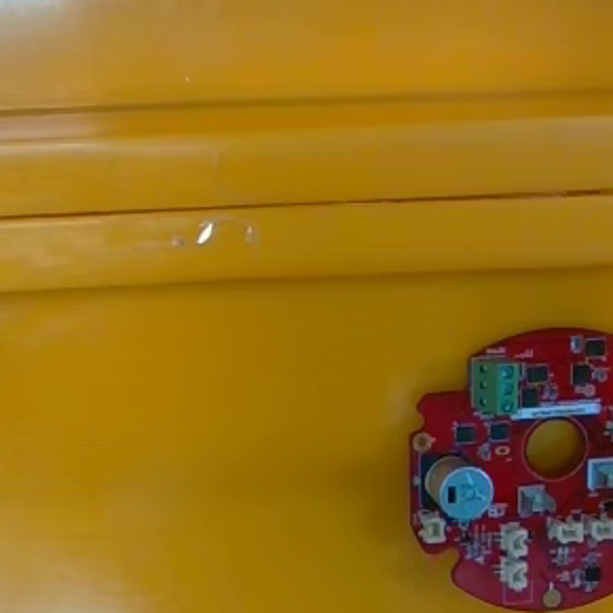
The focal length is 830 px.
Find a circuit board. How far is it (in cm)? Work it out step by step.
Pixel: (552, 468)
Edge pixels: (546, 328), (560, 609)
Apparent size = √((560 − 546)² + (609 − 328)²) = 281 px
Actual size ≈ 9.0 cm
Distance = focal length × actual size / apparent size = 830 × 9.0 / 281 = 26.6 cm
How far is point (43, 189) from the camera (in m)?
0.169
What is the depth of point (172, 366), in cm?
24.9
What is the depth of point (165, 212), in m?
0.172
